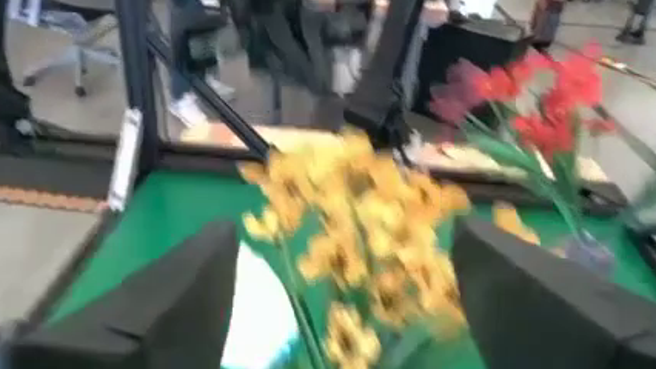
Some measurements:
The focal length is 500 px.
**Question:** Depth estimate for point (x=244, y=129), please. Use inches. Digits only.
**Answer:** 30.3

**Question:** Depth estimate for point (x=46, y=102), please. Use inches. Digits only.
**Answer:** 116.4

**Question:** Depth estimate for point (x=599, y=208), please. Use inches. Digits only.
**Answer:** 30.6

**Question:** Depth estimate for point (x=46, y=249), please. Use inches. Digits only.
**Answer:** 25.3

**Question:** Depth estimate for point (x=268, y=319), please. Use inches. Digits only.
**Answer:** 22.0

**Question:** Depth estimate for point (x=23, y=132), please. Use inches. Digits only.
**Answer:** 31.1

